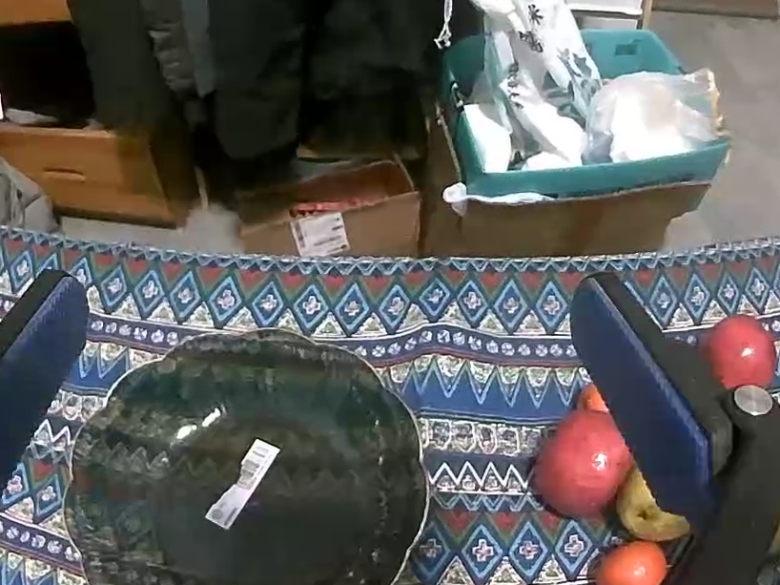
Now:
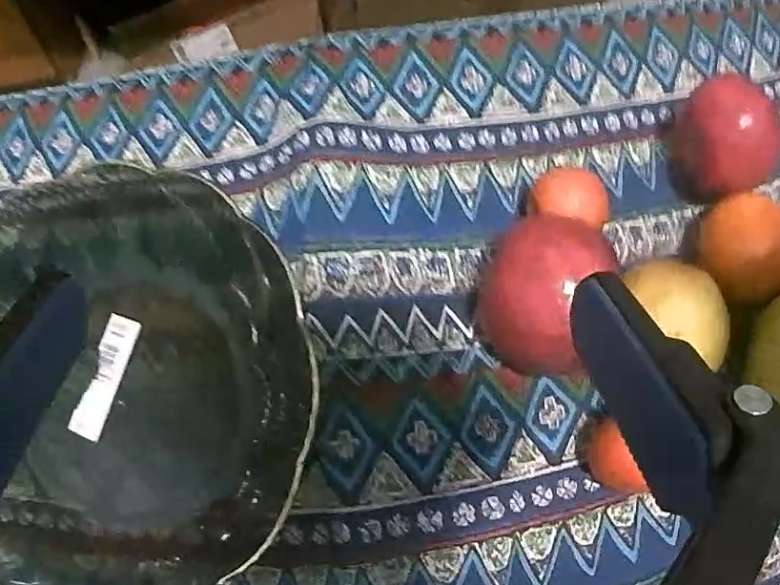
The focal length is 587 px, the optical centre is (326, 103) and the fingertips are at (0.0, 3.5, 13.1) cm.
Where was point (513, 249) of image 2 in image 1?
[565, 431]
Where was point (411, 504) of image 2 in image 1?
out of view
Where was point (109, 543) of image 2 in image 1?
out of view
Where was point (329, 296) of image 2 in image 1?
[433, 448]
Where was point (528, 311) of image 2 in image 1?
[570, 474]
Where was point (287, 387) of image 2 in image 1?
[400, 506]
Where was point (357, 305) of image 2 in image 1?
[451, 457]
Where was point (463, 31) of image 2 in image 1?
[551, 267]
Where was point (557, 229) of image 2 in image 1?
[598, 420]
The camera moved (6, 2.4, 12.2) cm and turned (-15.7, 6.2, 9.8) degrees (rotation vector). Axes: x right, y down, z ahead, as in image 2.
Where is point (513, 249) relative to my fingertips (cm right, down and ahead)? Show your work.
In image 1: (565, 431)
Lens distortion: too large to triangulate
Depth: about 24.1 cm
Right of the camera: about 8.2 cm
Down from the camera: about 6.3 cm
From the fingertips = (right, down, depth) - fingertips = (8.2, 6.3, 24.1) - (0.0, 3.5, 13.1) = (8.2, 2.8, 11.0) cm
Between the fingers? no
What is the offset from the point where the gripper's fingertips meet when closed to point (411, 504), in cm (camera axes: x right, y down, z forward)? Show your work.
In image 1: out of view, so can't triangulate
Depth: about 21.1 cm
Right of the camera: about 3.7 cm
Down from the camera: about 17.5 cm
From the fingertips = (right, down, depth) - fingertips = (3.7, 17.5, 21.1) - (0.0, 3.5, 13.1) = (3.7, 14.0, 8.0) cm
Between the fingers? no
